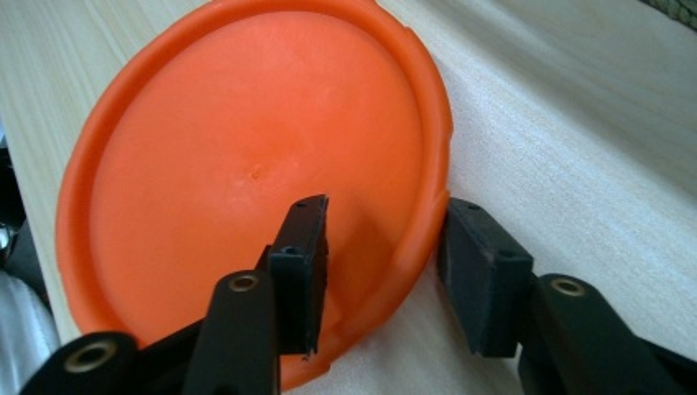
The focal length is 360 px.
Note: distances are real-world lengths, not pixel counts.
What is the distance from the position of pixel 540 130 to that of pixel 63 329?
20.6 cm

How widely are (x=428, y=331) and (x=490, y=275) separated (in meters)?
0.051

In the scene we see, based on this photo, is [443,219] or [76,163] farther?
[76,163]

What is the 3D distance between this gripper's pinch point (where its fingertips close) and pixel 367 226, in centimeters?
0.7

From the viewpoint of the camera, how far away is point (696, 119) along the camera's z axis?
0.341ft

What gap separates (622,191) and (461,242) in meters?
0.062

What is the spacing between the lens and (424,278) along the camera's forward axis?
11.5 cm

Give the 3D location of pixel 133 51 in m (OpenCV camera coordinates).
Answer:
(-0.119, -0.081, 0.196)

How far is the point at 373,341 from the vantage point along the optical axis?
11.4cm

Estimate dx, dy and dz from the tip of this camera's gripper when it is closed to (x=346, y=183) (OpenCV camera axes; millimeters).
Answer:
(-10, -11, 12)

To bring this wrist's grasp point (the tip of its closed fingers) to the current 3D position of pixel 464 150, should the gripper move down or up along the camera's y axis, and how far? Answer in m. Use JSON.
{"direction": "up", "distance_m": 0.023}

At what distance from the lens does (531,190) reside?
0.112 m

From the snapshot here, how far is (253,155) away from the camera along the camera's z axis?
14.0 cm

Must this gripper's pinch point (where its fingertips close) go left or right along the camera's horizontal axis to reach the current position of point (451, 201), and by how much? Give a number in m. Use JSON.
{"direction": "right", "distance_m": 0.017}

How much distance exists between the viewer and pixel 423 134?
95mm

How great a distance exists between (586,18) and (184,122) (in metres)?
0.156

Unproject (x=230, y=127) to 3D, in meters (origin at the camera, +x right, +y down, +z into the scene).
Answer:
(-0.047, -0.028, 0.144)

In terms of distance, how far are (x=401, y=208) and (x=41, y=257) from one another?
7.03 inches

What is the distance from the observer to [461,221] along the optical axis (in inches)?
3.15

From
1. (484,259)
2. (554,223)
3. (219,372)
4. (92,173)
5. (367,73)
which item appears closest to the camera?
(219,372)

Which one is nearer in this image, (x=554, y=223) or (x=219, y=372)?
(x=219, y=372)

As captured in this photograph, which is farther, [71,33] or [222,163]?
[71,33]

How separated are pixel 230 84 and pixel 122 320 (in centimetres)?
9.8

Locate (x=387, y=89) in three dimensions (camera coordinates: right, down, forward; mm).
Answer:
(14, -38, 126)

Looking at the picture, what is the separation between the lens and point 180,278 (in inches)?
5.12

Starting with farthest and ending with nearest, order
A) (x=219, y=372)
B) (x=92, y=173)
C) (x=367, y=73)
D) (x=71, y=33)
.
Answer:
(x=71, y=33) > (x=92, y=173) > (x=367, y=73) > (x=219, y=372)

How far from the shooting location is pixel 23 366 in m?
0.230
